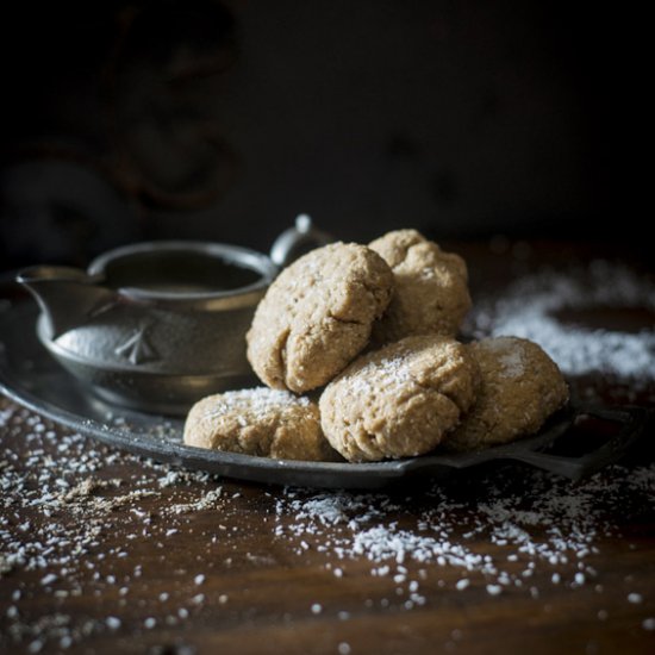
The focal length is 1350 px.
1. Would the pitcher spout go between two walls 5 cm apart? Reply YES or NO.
YES
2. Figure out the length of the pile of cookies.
I'd guess 12.0 cm.
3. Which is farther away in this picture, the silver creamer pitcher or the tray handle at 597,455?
The silver creamer pitcher is further.
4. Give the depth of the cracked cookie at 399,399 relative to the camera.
Maybe 42.6 cm.
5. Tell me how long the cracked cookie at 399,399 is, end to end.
Somewhere around 5.3 cm.
